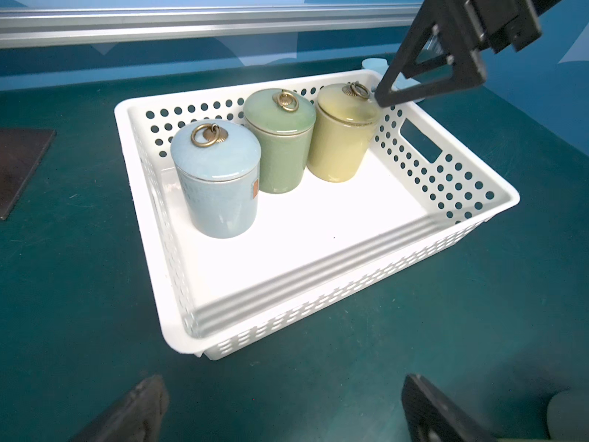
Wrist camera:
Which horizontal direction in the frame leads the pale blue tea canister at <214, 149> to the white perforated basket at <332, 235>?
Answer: right
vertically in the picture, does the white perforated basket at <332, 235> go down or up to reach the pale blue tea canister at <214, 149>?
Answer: up
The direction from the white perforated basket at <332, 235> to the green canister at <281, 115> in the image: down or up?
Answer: up
